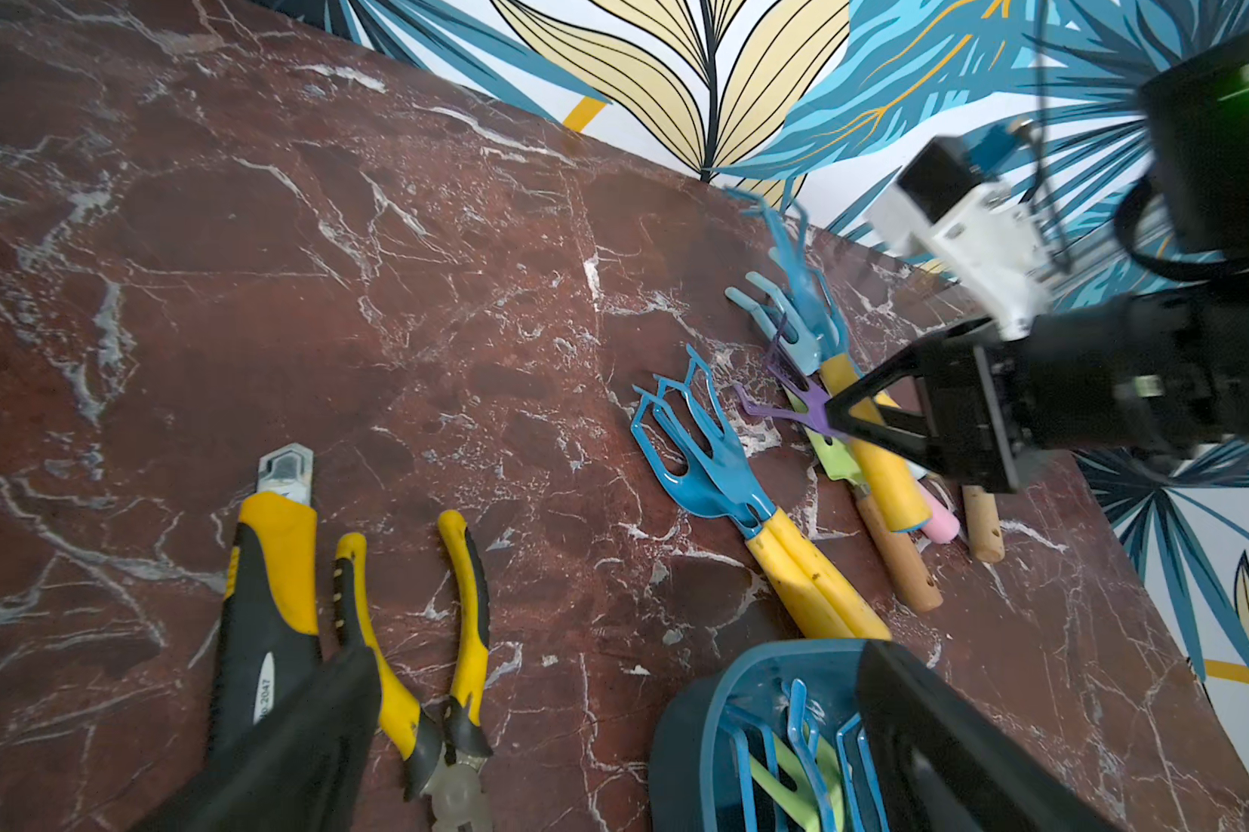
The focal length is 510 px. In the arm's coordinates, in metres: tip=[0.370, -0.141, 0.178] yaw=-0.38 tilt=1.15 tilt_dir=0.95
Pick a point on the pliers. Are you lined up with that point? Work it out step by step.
Pliers: at (445, 751)
Where the gripper would land if lowered vertically: (437, 718)
Offset right in the image ≈ 0.005 m
Offset up in the image ≈ -0.011 m
Image right, in the arm's axes = (cos(yaw), sin(yaw)) = (cos(-0.38), sin(-0.38)) = (0.929, -0.371)
Image up, in the arm's axes = (-sin(yaw), cos(yaw)) = (0.371, 0.929)
Move = offset right * image right + offset up * image up = 0.005 * (0.929, -0.371) + (-0.011) * (0.371, 0.929) = (0.001, -0.012) m
Target = tip + move = (0.370, -0.141) + (0.001, -0.012) = (0.371, -0.153) m
Distance to move = sqrt(0.001^2 + (-0.012)^2) = 0.012 m
Lined up (within 0.02 m)? 0.012 < 0.02, so yes
